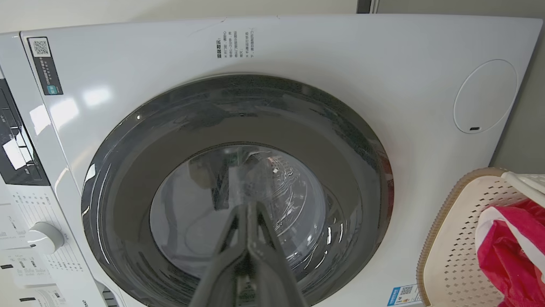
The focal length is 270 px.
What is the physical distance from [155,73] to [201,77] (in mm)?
58

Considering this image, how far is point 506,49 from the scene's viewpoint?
381 millimetres

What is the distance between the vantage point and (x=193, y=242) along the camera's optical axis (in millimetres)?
459

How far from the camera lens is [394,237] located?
49.9 centimetres

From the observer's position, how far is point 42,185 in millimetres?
358

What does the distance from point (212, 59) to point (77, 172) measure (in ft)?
0.84

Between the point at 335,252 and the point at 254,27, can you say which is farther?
the point at 335,252

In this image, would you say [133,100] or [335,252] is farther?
[335,252]

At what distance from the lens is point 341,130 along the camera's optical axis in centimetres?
34.6

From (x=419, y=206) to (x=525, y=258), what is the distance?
5.86 inches

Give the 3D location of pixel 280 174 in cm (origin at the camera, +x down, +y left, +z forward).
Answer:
(3.7, -1.3, 44.2)

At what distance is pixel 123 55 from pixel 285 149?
23.3 cm

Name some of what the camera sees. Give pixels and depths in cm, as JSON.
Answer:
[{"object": "basket", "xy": [456, 274], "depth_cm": 45.1}]

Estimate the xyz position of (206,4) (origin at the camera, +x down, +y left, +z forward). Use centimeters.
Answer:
(-36.1, 16.0, 63.9)

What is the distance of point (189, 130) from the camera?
0.32m

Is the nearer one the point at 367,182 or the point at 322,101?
the point at 322,101

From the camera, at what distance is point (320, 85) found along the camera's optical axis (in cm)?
35.6

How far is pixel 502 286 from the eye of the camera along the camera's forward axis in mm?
378
